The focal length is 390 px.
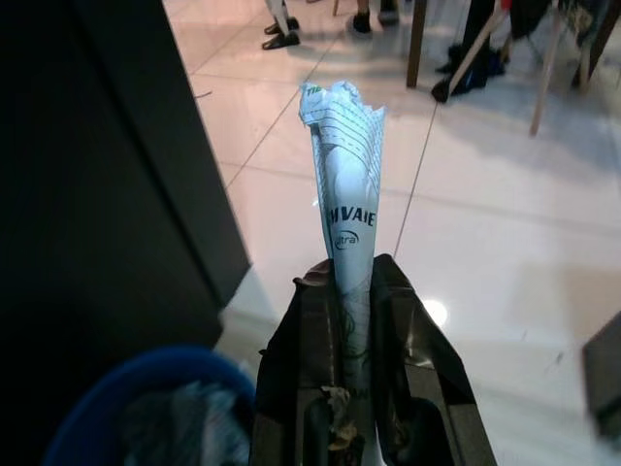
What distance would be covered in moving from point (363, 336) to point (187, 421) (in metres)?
0.603

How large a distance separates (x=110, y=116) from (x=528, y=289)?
0.924 m

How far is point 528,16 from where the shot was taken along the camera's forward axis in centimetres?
106.8

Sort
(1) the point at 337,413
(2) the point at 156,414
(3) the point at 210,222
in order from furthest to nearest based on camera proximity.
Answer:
(3) the point at 210,222 → (2) the point at 156,414 → (1) the point at 337,413

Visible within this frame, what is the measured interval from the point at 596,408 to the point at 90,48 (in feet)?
3.315

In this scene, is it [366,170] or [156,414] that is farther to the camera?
[156,414]

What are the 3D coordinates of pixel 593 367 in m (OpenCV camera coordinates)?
(0.555, 0.270, 0.771)

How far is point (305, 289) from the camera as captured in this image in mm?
79

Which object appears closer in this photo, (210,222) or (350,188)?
(350,188)

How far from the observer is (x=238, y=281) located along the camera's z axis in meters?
1.008

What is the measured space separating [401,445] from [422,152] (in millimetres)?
1282

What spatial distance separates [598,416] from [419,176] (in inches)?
28.42

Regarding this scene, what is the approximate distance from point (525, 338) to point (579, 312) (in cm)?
14.7

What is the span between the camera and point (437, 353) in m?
0.069

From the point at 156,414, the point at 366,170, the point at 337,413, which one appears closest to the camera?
the point at 337,413

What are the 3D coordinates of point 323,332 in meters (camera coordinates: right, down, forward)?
(0.002, 0.018, 0.071)

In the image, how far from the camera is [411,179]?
1.197 meters

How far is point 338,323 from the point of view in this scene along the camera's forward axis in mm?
76

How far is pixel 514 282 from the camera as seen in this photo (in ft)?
3.080

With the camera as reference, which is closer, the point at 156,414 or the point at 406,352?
the point at 406,352

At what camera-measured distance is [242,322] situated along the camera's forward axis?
0.940 metres

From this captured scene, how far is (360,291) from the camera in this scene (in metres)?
0.084

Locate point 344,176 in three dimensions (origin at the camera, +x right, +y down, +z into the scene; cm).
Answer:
(0.7, -1.1, 8.5)
